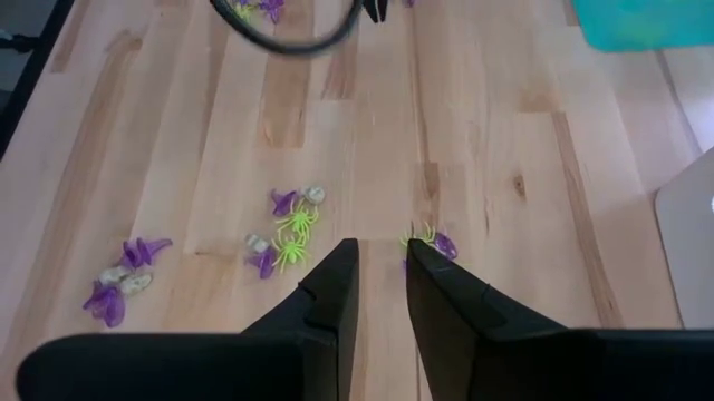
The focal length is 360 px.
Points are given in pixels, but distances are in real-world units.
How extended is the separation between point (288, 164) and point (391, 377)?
0.578 ft

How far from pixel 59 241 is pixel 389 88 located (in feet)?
0.982

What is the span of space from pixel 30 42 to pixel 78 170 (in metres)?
0.184

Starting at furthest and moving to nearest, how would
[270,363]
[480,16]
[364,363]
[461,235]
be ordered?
[480,16]
[461,235]
[364,363]
[270,363]

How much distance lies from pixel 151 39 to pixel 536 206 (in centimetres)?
39.5

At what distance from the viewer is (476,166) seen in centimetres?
28.5

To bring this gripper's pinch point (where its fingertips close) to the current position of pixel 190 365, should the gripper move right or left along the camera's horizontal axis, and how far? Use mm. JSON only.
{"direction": "left", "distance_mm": 26}

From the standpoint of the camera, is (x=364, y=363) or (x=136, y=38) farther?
(x=136, y=38)

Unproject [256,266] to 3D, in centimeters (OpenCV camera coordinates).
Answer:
(-7.3, 5.0, 26.6)

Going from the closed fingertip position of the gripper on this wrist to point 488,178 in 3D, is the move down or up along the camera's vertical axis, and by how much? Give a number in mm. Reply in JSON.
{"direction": "up", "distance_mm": 34}

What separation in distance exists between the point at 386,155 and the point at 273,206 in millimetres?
99

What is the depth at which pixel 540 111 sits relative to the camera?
30.0 cm

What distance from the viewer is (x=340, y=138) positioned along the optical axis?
304mm

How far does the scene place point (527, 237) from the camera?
26.1 centimetres

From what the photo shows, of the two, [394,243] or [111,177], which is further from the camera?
[111,177]

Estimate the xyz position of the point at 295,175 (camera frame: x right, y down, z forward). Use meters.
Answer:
(-0.049, -0.019, 0.293)

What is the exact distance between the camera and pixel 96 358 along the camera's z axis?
3.3 cm

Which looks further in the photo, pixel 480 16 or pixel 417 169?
pixel 480 16

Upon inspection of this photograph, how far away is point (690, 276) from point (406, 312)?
0.589 feet

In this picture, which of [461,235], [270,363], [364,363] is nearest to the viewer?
[270,363]

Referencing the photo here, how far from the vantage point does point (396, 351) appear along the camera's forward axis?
23.7cm

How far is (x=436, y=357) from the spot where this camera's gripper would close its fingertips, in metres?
0.035

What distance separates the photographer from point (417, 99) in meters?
0.314

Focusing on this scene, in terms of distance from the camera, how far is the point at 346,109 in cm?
31.5

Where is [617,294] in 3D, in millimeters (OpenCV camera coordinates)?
(176, 65, 241)

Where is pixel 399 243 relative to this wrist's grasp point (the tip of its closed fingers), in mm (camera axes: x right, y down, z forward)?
(22, 15, 157)

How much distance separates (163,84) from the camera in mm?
342
